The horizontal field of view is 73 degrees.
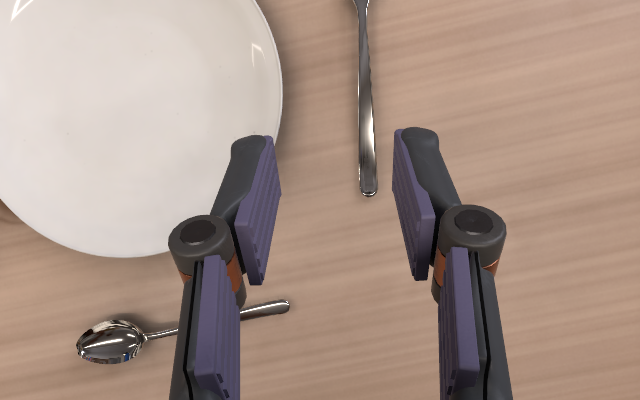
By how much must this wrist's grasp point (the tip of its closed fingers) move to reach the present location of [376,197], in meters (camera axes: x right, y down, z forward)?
(0.031, 0.002, 0.137)

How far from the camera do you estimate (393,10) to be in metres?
0.270

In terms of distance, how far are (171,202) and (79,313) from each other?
3.97 inches

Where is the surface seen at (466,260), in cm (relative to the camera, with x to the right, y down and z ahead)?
(3.1, 1.3, 9.2)

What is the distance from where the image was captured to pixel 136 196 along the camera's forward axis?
274 millimetres

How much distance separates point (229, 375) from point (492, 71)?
0.815 feet

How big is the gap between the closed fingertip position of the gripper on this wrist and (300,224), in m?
0.143

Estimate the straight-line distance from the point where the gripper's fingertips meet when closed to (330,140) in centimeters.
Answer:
14.2

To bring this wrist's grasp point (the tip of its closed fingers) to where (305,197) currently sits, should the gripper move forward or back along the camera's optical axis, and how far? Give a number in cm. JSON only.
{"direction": "forward", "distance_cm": 14.0}

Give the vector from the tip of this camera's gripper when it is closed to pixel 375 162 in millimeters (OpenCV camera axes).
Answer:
(30, -20, 134)

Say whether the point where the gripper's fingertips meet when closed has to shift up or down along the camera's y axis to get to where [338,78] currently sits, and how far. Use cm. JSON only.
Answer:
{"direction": "up", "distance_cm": 7.3}

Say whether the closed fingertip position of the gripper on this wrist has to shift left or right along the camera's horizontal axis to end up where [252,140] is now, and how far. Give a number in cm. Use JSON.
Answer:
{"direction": "left", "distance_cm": 2.6}

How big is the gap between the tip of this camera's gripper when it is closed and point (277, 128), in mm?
128

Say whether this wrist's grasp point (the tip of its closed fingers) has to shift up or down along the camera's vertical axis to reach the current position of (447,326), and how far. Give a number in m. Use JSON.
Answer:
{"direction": "down", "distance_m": 0.030}

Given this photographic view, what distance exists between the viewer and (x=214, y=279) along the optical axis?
0.306 ft

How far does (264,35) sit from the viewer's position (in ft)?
0.840

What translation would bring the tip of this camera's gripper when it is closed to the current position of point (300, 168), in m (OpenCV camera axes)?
(-0.017, -0.016, 0.139)

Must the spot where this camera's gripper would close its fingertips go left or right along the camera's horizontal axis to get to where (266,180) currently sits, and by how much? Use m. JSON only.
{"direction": "left", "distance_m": 0.021}

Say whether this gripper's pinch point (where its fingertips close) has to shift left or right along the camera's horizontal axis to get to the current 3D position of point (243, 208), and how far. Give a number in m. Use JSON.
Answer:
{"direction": "left", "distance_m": 0.025}

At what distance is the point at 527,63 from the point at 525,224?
100 millimetres
